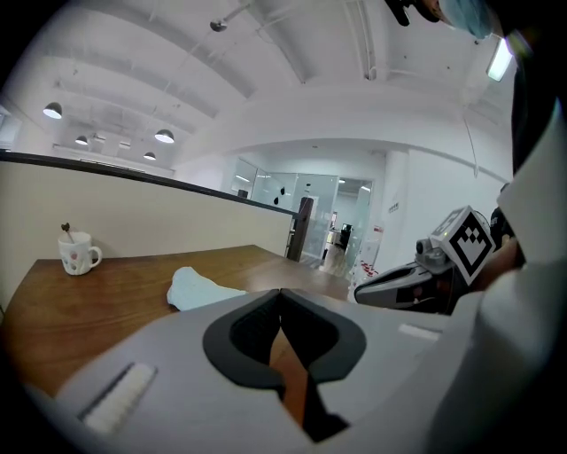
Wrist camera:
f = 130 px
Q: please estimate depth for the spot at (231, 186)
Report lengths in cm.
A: 353.9
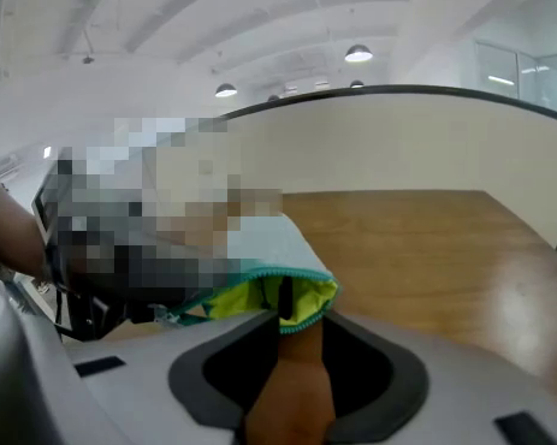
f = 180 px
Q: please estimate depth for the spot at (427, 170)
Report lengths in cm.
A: 37.5
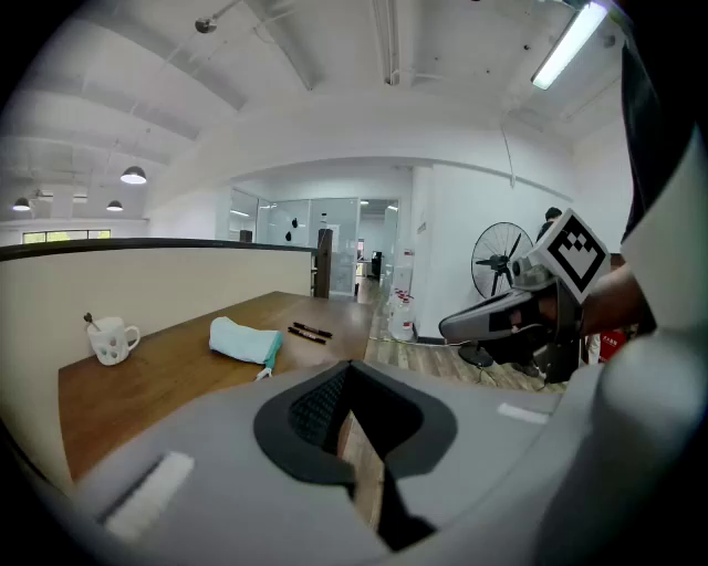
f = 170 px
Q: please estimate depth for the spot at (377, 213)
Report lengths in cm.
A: 429.4
